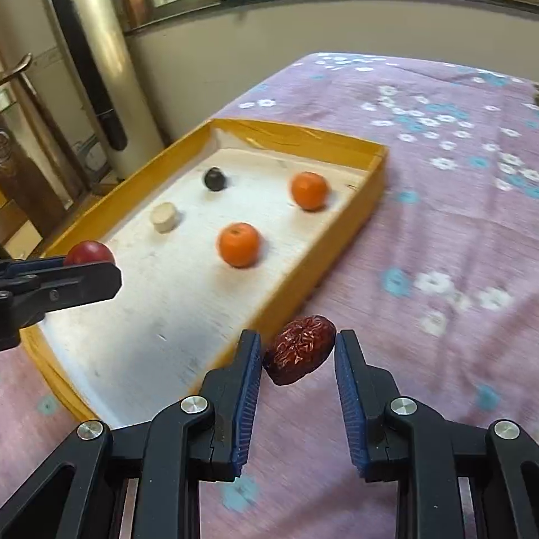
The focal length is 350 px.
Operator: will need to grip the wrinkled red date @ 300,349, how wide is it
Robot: approx. 1.9 cm
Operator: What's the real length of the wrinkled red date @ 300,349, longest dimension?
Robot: approx. 3.1 cm
